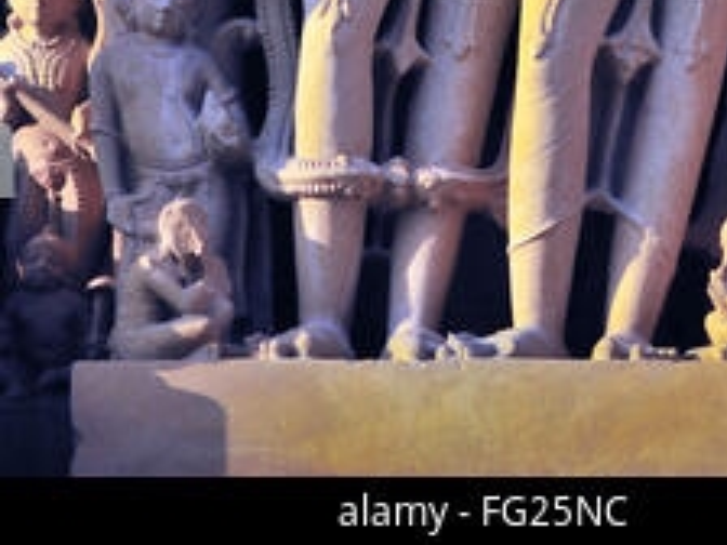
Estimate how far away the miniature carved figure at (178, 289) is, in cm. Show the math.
Endpoints: (176, 197), (176, 361)
True size ≈ 37.9 cm
Size in pixels = 361 − 197 = 164 px
Focal length ≈ 6390 px
Distance = focal length × true size / size in pixels = 6390 × 37.9 / 164 = 1476.7 cm
